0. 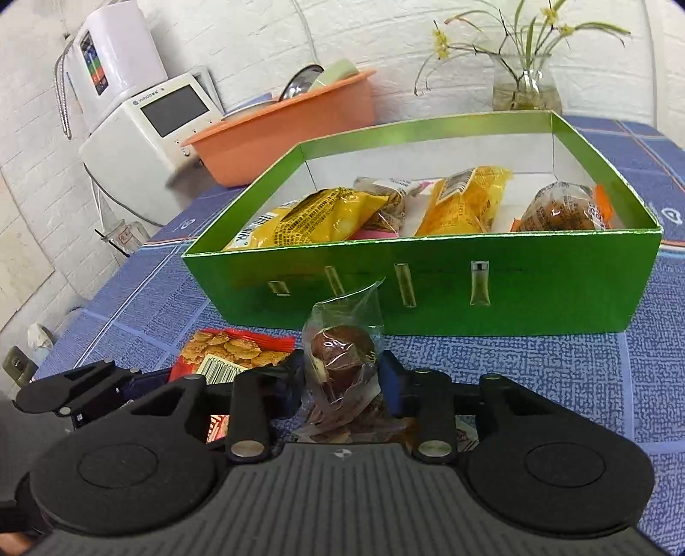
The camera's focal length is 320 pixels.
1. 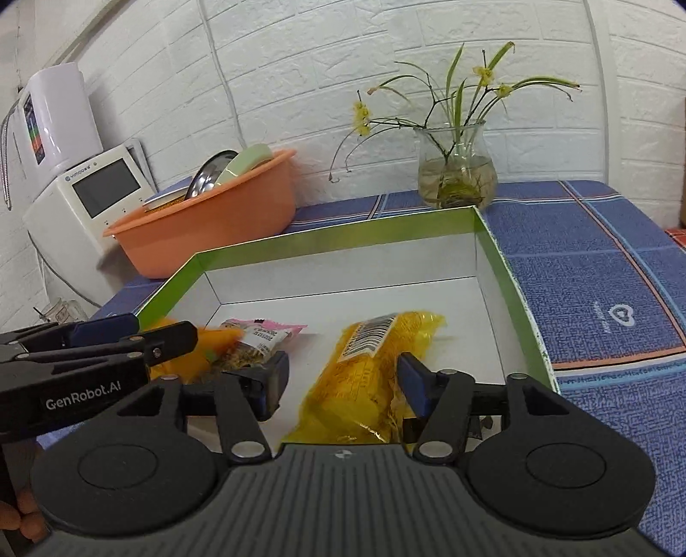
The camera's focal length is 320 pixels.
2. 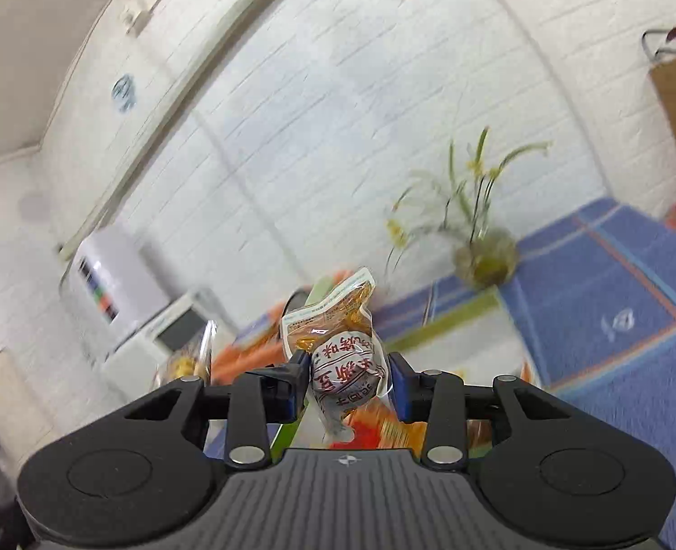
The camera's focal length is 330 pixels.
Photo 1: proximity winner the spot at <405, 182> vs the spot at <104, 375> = the spot at <104, 375>
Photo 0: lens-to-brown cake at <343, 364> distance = 12.5 cm
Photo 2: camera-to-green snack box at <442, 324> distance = 38.1 cm
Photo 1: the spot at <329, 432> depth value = 12.1 cm
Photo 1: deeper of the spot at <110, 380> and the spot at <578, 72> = the spot at <578, 72>
